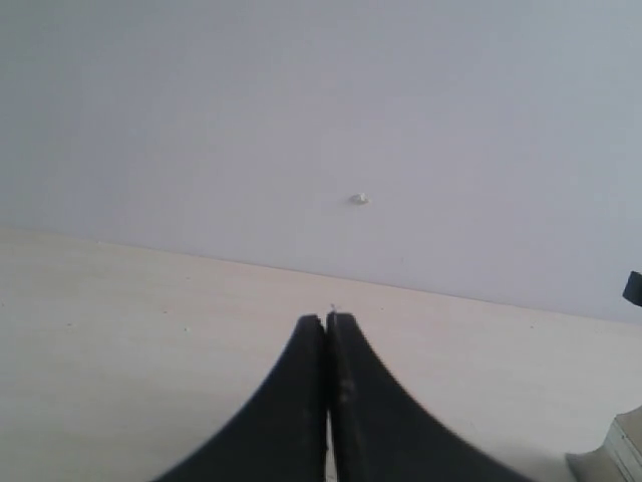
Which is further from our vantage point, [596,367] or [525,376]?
[596,367]

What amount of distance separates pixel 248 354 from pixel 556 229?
456 mm

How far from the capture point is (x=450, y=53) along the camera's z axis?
57.7cm

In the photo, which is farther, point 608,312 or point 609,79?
point 608,312

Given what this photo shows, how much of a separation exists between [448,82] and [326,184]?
19.3cm

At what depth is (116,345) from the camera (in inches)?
18.76

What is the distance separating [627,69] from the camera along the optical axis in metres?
0.59

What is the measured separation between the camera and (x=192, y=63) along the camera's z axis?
56.9cm

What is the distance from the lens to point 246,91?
0.58m

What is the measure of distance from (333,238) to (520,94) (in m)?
0.29

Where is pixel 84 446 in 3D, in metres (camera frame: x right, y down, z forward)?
(-0.171, 0.166, 0.364)

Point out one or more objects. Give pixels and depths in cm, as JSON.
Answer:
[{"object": "wall", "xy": [302, 101], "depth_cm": 59.3}]

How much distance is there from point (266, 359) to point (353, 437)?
45.2 centimetres

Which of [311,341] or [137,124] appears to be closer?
[311,341]

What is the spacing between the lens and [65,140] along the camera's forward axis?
1.974ft

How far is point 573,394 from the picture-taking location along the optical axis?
0.56 m

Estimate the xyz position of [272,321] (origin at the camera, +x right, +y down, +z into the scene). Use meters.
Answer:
(-0.054, 0.119, 0.570)

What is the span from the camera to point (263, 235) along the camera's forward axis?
0.67 metres
